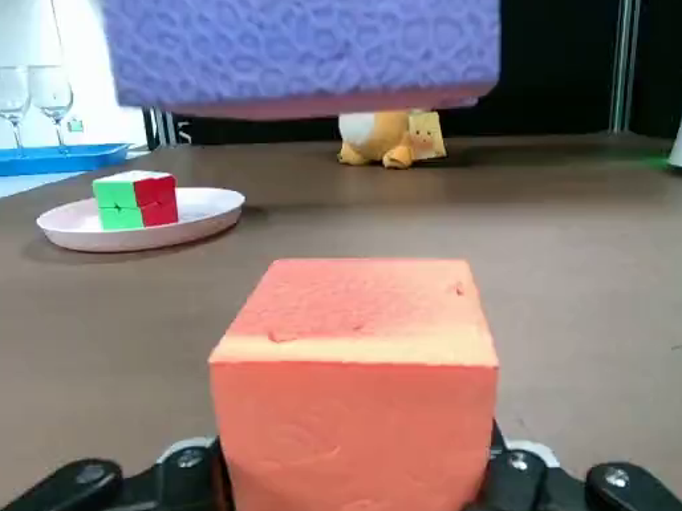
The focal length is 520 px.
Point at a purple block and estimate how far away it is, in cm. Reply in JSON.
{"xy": [297, 7], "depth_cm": 7.8}
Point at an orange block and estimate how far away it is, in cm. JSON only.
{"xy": [356, 381], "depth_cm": 10.8}
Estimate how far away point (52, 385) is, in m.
0.236
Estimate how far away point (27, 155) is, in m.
0.993
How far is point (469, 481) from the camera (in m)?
0.115
